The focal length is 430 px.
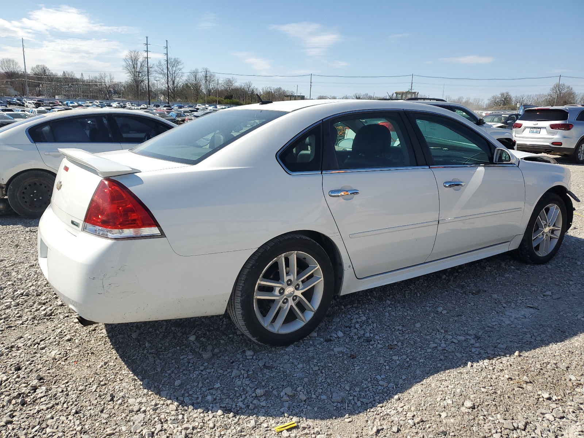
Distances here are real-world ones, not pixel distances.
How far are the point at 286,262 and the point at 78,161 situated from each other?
4.80ft

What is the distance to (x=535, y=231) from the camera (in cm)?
438

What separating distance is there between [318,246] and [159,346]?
1278mm

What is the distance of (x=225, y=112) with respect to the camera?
11.7ft

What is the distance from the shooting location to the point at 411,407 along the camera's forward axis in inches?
92.7

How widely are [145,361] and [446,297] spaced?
251cm

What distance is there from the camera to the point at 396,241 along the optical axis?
10.5 ft

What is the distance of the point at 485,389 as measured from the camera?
2.50 meters

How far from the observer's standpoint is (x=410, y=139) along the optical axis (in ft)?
11.1

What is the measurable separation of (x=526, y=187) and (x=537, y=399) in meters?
2.22

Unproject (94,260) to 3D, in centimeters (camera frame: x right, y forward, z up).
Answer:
(-104, 224, -22)

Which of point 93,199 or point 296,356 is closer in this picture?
point 93,199

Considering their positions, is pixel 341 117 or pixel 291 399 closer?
pixel 291 399

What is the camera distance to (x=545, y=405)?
2379 mm

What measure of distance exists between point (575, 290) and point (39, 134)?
6946 millimetres

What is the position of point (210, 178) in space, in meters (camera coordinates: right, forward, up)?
(-0.47, 2.47, 0.23)

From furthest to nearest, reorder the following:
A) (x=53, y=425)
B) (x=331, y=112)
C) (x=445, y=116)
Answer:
(x=445, y=116) → (x=331, y=112) → (x=53, y=425)

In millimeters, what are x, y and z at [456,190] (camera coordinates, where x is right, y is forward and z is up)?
(1339, 3461, 233)

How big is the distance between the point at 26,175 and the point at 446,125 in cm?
569

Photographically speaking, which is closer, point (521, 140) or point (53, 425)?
point (53, 425)

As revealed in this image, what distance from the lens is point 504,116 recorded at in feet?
80.2

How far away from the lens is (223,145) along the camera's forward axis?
2.73 metres

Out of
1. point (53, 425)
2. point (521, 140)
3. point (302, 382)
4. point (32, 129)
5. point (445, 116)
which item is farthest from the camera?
point (521, 140)
